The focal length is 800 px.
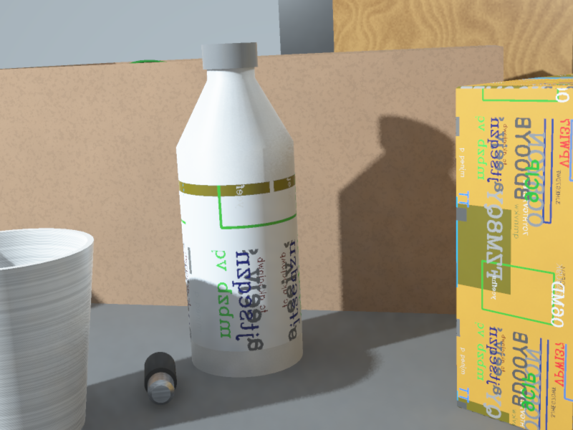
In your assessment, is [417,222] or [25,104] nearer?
[417,222]

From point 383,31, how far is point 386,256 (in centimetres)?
47.2

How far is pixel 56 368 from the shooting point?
357mm

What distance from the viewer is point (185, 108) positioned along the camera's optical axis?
0.535m

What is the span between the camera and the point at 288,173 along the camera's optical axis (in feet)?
1.416

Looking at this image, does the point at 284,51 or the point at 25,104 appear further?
the point at 284,51

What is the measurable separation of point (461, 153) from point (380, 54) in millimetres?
157

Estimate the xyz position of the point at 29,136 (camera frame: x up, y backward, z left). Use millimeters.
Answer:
(56, -566, 182)

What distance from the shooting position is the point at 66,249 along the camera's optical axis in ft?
1.315

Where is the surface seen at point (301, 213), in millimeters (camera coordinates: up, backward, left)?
(1, -532, -10)

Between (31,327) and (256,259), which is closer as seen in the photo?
(31,327)

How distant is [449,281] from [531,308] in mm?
169

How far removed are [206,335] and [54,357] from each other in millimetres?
103

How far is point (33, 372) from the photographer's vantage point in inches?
13.79

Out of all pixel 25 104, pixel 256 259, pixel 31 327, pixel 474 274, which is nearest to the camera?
pixel 31 327

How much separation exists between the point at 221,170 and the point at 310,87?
0.125m

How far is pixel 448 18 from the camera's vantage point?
87.2cm

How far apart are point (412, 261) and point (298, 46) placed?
4.778ft

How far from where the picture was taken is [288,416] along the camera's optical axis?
38.7 cm

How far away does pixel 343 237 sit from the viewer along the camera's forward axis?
1.734 ft

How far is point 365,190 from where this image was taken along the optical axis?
51.9 cm

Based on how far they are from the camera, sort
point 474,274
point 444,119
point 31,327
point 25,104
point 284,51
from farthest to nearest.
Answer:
point 284,51
point 25,104
point 444,119
point 474,274
point 31,327

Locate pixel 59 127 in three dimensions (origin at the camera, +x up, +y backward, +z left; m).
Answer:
(0.061, -0.559, 0.159)
